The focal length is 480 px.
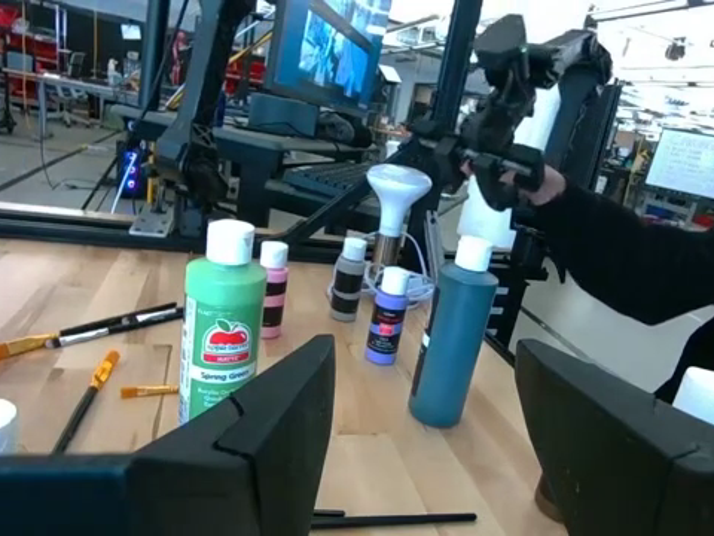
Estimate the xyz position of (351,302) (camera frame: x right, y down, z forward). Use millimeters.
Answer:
(-5, 42, 574)

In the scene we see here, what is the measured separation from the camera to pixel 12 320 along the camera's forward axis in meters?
0.46

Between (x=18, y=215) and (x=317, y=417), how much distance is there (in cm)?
74.6

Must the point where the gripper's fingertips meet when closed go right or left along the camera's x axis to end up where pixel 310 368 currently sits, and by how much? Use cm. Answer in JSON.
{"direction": "left", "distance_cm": 2.5}

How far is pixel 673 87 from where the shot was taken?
4.00m

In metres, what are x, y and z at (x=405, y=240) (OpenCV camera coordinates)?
(0.080, -0.045, 0.786)

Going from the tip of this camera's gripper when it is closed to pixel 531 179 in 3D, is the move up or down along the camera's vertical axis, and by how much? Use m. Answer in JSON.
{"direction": "up", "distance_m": 0.118}

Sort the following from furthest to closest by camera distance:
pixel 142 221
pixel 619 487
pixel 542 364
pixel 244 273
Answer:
pixel 142 221, pixel 244 273, pixel 542 364, pixel 619 487

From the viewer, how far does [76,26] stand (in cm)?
350.1

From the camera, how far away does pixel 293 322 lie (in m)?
0.56

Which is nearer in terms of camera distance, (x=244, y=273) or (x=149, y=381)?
(x=244, y=273)

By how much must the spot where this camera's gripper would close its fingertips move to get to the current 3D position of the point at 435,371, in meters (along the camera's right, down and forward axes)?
(0.049, 0.065, 0.287)

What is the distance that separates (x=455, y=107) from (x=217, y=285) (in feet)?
1.85

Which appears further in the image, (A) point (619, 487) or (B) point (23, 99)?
(B) point (23, 99)

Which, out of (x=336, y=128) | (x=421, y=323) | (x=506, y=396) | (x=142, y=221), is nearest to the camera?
(x=506, y=396)

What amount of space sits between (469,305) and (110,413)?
0.922 feet

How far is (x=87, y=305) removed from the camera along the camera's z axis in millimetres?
504

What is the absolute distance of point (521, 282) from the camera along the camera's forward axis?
970 mm

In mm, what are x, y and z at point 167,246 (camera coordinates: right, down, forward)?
(-265, -30, 691)

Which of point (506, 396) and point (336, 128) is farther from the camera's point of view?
point (336, 128)

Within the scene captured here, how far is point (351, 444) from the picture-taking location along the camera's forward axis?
1.226ft

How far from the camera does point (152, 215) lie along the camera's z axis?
28.63 inches

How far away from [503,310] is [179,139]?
700 mm

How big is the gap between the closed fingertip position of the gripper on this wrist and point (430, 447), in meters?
0.31

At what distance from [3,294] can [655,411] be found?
1.931ft

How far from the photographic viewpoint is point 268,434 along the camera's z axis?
0.07 m

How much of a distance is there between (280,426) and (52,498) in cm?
3.5
